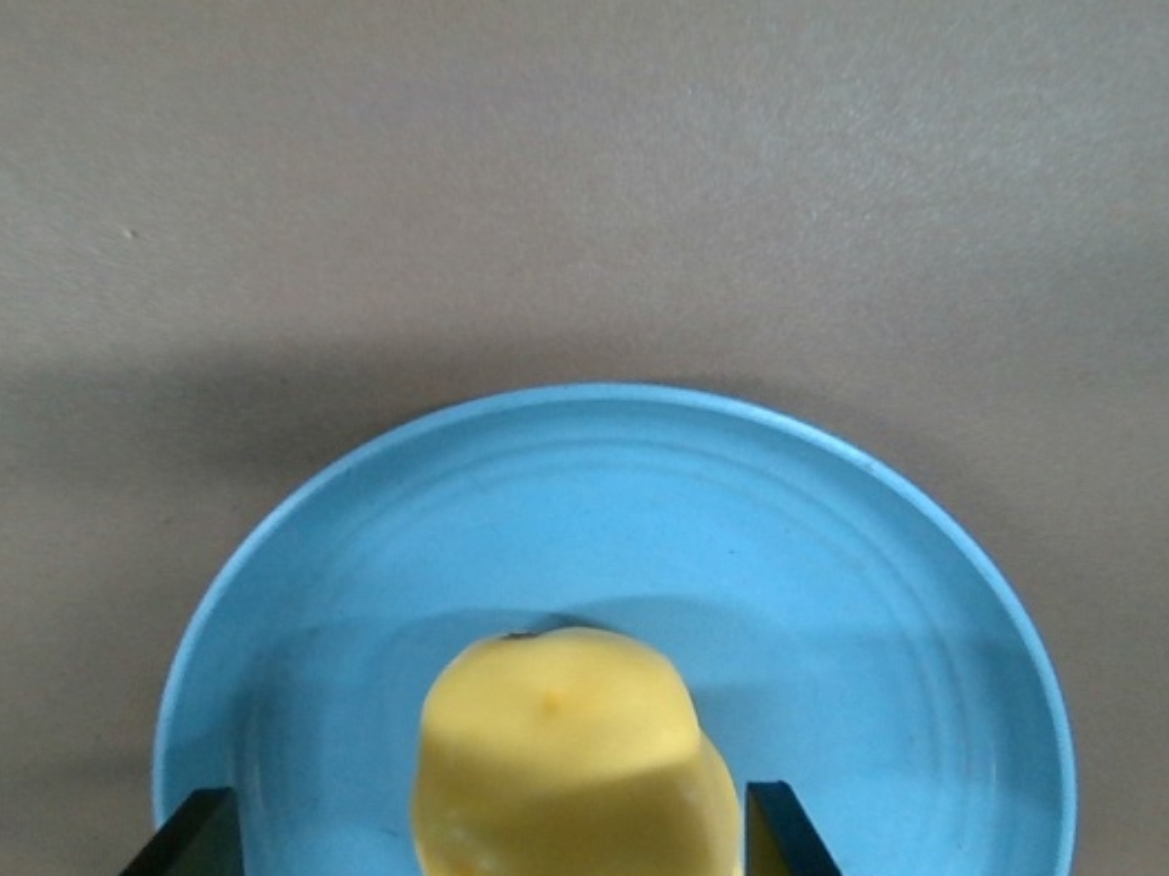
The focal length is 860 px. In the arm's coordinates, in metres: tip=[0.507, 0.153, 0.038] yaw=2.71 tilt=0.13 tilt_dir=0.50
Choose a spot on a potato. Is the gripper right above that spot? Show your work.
Potato: pixel (581, 830)
Where the gripper would land: (495, 812)
Gap right in the image ≈ 0.017 m
Gap up in the image ≈ 0.004 m
Image right, in the arm's axes = (cos(yaw), sin(yaw)) = (cos(2.71), sin(2.71)) = (-0.908, 0.418)
Image up, in the arm's axes = (-sin(yaw), cos(yaw)) = (-0.418, -0.908)
Move = gap right × image right + gap up × image up = 0.017 × (-0.908, 0.418) + 0.004 × (-0.418, -0.908) = (-0.017, 0.003) m
Goal = tip + move = (0.507, 0.153) + (-0.017, 0.003) = (0.490, 0.156) m
Length of the move = √((-0.017)² + 0.003²) = 0.017 m
Lined up (within 0.02 m)? 0.017 < 0.02, so yes
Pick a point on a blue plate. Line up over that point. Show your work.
Blue plate: pixel (903, 608)
Where the gripper would land: (495, 812)
Gap right in the image ≈ 0.082 m
Gap up in the image ≈ 0.032 m
Image right, in the arm's axes = (cos(yaw), sin(yaw)) = (cos(2.71), sin(2.71)) = (-0.908, 0.418)
Image up, in the arm's axes = (-sin(yaw), cos(yaw)) = (-0.418, -0.908)
Move = gap right × image right + gap up × image up = 0.082 × (-0.908, 0.418) + 0.032 × (-0.418, -0.908) = (-0.088, 0.005) m
Goal = tip + move = (0.507, 0.153) + (-0.088, 0.005) = (0.419, 0.158) m
Length of the move = √((-0.088)² + 0.005²) = 0.088 m
Already lined up (within 0.02 m)? 0.088 ≥ 0.02, so no
